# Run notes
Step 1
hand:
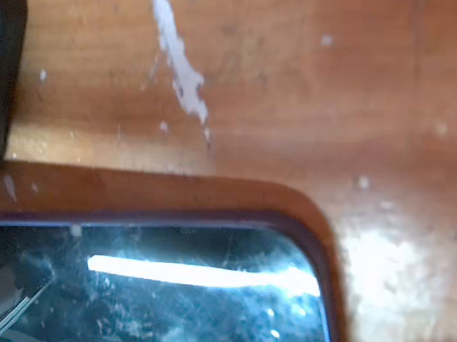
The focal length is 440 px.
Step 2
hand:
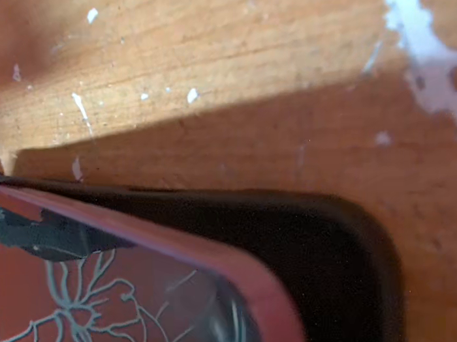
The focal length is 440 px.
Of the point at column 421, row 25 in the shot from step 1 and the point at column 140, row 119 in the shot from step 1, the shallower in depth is the point at column 421, row 25 in the shot from step 1.
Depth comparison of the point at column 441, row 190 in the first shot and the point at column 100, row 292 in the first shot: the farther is the point at column 100, row 292 in the first shot.
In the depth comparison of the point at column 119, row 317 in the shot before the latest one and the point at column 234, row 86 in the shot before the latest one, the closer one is the point at column 234, row 86 in the shot before the latest one.
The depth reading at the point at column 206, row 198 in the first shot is 107 mm.
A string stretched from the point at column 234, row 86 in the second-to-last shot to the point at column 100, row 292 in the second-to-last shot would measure 64 mm.
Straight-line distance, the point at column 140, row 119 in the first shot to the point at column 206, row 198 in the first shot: 25 mm.
